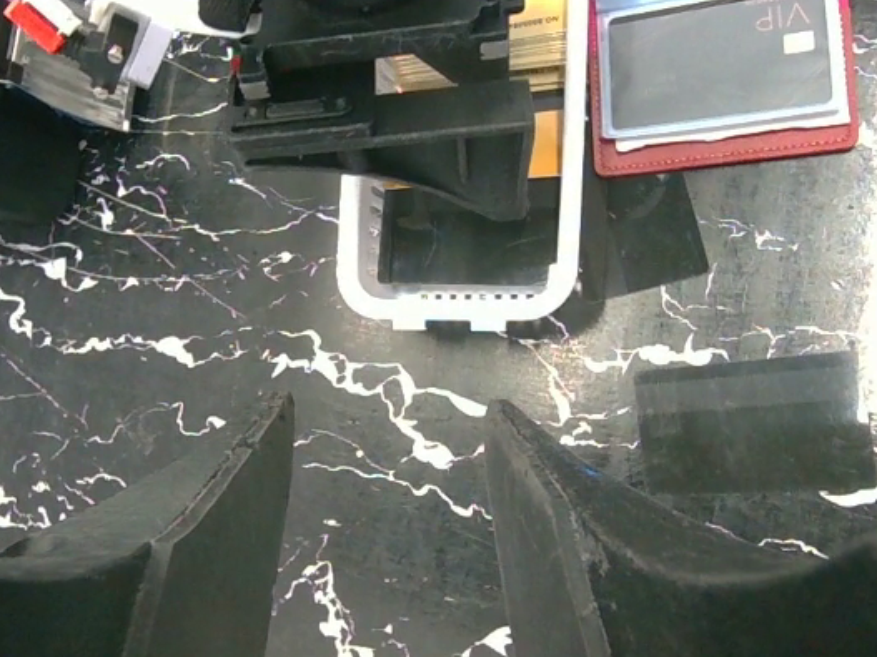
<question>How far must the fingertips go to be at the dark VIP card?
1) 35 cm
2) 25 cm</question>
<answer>2)</answer>
